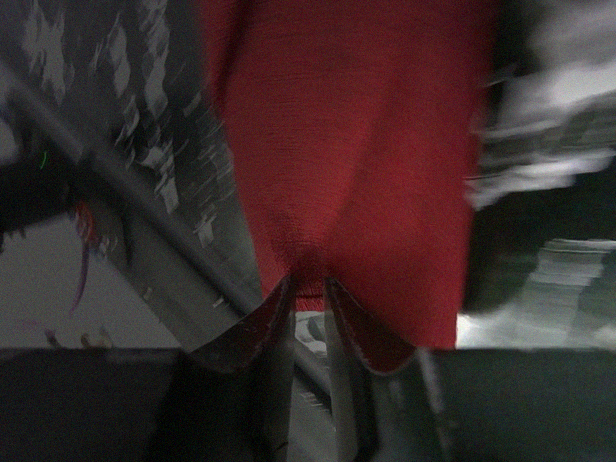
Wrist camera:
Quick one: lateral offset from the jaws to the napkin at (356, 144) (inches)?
0.6 right
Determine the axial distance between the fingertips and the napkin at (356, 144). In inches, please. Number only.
0.6
